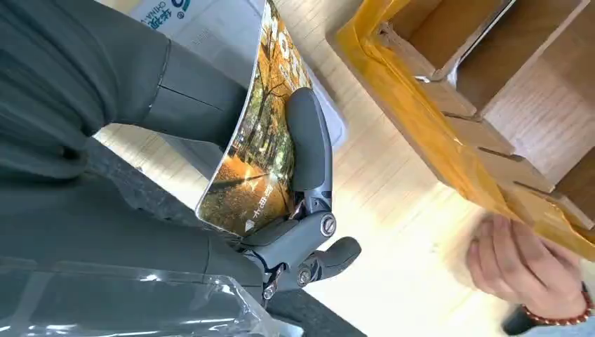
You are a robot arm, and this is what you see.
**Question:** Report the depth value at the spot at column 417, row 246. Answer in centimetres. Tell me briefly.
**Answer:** Looks like 28.5 cm.

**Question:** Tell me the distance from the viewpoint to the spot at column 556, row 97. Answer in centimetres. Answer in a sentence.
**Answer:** I'd estimate 18.5 cm.

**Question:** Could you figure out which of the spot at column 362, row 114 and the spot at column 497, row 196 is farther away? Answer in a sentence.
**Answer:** My answer is the spot at column 362, row 114.

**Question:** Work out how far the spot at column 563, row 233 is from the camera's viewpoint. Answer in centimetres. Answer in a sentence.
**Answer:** The camera is 15.9 cm from the spot at column 563, row 233.

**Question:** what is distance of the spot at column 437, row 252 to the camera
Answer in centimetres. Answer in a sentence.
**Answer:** I'd estimate 29.5 cm.

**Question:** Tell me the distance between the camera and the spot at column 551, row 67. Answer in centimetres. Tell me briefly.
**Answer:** Looks like 18.2 cm.

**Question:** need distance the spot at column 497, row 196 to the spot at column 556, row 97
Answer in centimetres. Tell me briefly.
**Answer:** Looks like 7.0 cm.

